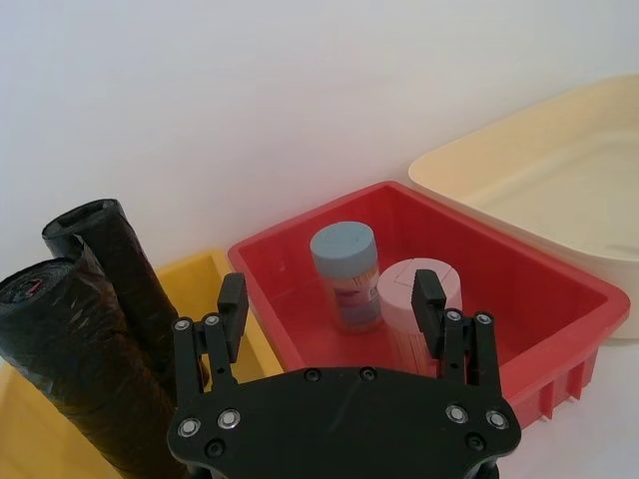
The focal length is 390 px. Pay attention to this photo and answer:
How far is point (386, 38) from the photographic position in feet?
1.265

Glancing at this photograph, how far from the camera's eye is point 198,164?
1.161 feet

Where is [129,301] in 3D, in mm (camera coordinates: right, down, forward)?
(-113, 37, 234)

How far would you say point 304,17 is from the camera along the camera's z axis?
0.347m

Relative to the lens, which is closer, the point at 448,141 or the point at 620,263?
the point at 620,263

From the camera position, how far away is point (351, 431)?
0.101 metres

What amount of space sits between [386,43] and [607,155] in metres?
0.326

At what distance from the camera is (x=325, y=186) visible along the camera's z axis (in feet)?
1.365

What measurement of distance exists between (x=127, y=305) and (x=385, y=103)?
31.5 cm

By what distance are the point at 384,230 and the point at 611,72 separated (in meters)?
0.426

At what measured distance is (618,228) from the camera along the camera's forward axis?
0.369 m

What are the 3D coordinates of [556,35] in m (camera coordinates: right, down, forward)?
(0.291, -0.251, 0.475)

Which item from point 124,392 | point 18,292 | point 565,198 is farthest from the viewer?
point 565,198

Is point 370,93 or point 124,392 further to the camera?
point 370,93

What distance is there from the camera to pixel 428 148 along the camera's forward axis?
1.490ft

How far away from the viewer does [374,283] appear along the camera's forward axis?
0.311m

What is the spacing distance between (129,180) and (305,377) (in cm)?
28.4

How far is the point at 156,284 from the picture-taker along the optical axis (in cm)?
24.6

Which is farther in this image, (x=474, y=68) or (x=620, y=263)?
(x=474, y=68)

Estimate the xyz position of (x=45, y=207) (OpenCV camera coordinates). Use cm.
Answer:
(-22.2, -2.7, 31.5)

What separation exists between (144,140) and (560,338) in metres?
0.332

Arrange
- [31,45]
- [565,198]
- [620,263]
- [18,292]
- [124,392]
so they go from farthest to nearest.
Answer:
[565,198] > [31,45] > [620,263] > [124,392] > [18,292]

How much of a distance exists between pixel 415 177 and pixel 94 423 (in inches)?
13.20
